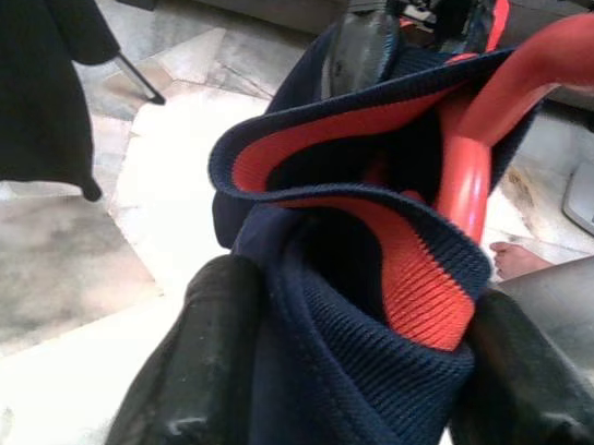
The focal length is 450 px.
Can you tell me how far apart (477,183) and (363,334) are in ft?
0.093

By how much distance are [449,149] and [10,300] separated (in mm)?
935

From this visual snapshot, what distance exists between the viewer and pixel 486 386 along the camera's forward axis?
65 mm

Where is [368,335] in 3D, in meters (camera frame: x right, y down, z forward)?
(0.011, 0.017, 0.065)

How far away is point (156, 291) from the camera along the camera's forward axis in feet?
2.809

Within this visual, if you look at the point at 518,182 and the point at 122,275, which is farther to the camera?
the point at 518,182

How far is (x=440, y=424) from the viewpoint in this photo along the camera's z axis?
6.8 cm

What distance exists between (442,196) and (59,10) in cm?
61.3

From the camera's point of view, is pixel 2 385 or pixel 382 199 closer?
pixel 382 199

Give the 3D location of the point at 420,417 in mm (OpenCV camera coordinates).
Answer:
(19, 29, 66)

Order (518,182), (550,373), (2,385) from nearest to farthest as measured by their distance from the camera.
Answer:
(550,373) < (2,385) < (518,182)

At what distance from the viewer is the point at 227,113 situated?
3.691 feet

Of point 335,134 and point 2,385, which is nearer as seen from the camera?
point 335,134

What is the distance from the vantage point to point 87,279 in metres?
0.847

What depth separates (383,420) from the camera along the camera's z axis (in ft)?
0.214

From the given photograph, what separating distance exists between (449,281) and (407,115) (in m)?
0.028

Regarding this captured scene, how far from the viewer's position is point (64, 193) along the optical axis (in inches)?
36.82

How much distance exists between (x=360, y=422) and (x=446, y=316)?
2.0 cm

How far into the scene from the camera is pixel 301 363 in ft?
0.232

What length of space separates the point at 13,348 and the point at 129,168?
1.395 ft

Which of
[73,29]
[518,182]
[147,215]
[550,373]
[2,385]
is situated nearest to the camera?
[550,373]

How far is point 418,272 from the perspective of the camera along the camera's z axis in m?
0.066

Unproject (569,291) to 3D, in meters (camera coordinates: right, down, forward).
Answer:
(0.168, 0.043, 0.269)
